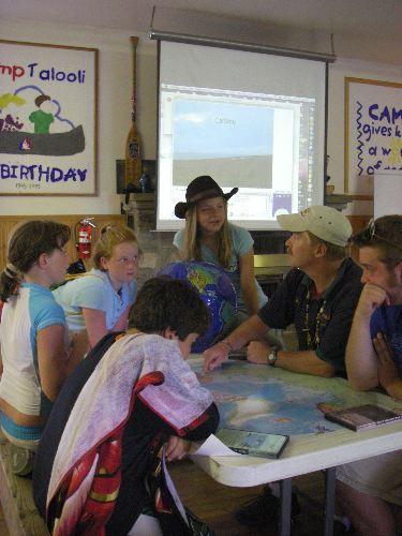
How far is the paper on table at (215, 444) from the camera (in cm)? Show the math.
Edge pixels: (191, 454), (238, 453)
Actual size ≈ 9.2 cm
Size in the image = sqrt((238 - 191)^2 + (454 - 453)^2) = 47 px
Focal length ≈ 540 px
Depth = focal length * actual size / size in the image = 540 * 9.2 / 47 = 105.7 cm
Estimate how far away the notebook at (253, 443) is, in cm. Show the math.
Edge pixels: (216, 436), (287, 445)
Actual size ≈ 14.4 cm
Size in the image = sqrt((287 - 216)^2 + (445 - 436)^2) = 72 px
Depth = focal length * actual size / size in the image = 540 * 14.4 / 72 = 108.0 cm
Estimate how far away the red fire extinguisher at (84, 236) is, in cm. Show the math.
Edge pixels: (87, 217), (80, 258)
Actual size ≈ 33.5 cm
Size in the image = sqrt((87 - 80)^2 + (258 - 217)^2) = 42 px
Depth = focal length * actual size / size in the image = 540 * 33.5 / 42 = 430.7 cm
